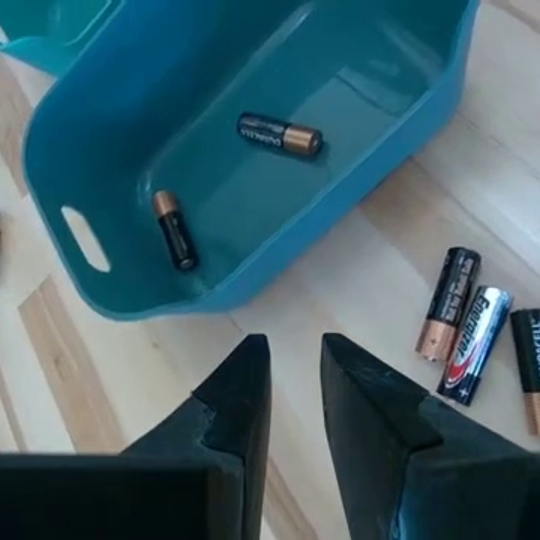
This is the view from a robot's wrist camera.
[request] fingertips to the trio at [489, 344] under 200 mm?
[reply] yes
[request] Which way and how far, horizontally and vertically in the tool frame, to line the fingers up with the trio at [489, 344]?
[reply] right: 88 mm, then down: 40 mm
